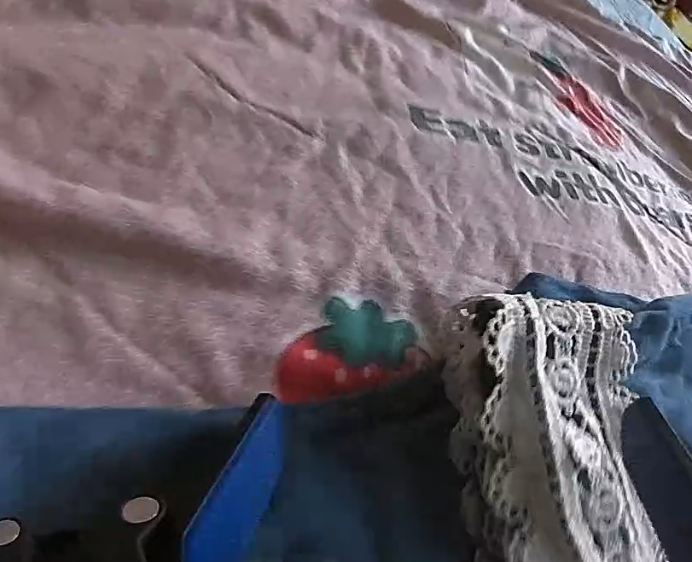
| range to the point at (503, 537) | 11.5 cm |
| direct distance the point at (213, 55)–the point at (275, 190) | 8.6 cm |
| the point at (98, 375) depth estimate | 13.8 cm |
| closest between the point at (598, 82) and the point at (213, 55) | the point at (213, 55) |
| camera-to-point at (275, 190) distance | 19.6 cm |
